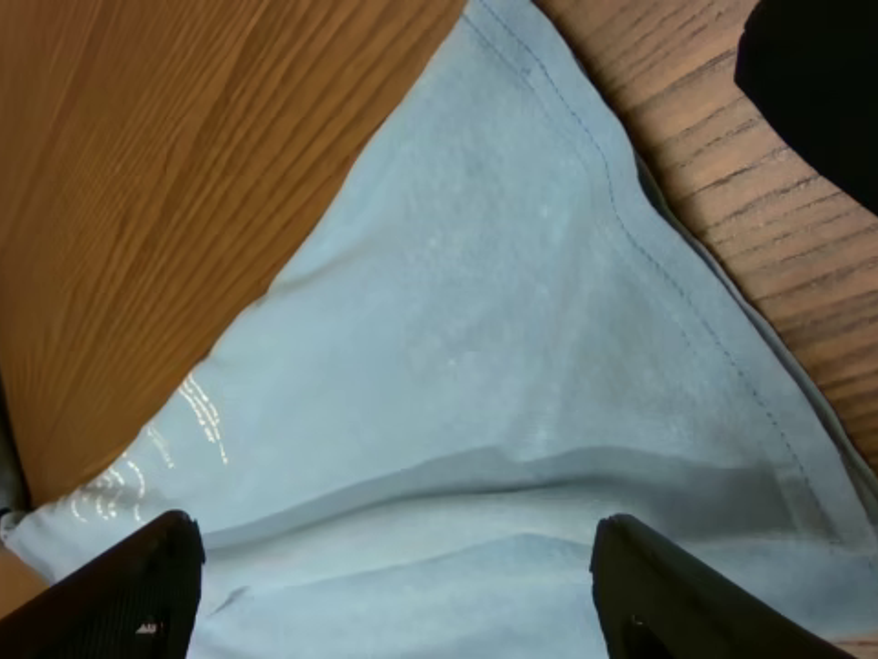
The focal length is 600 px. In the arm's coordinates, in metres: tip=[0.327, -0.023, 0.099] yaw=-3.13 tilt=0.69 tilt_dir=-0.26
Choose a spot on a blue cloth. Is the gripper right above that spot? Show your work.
Blue cloth: pixel (500, 374)
Going straight down, the gripper lands at: (624, 372)
Offset right in the image ≈ -0.041 m
Offset up in the image ≈ -0.011 m
Image right, in the arm's axes = (cos(yaw), sin(yaw)) = (cos(-3.13), sin(-3.13)) = (-1.000, -0.012)
Image up, in the arm's axes = (-sin(yaw), cos(yaw)) = (0.012, -1.000)
Move = offset right × image right + offset up × image up = -0.041 × (-1.000, -0.012) + (-0.011) × (0.012, -1.000) = (0.041, 0.011) m
Goal = tip + move = (0.327, -0.023) + (0.041, 0.011) = (0.368, -0.012) m
Distance to move = √(0.041² + 0.011²) = 0.042 m
Lined up (within 0.02 m)? 0.042 ≥ 0.02, so no
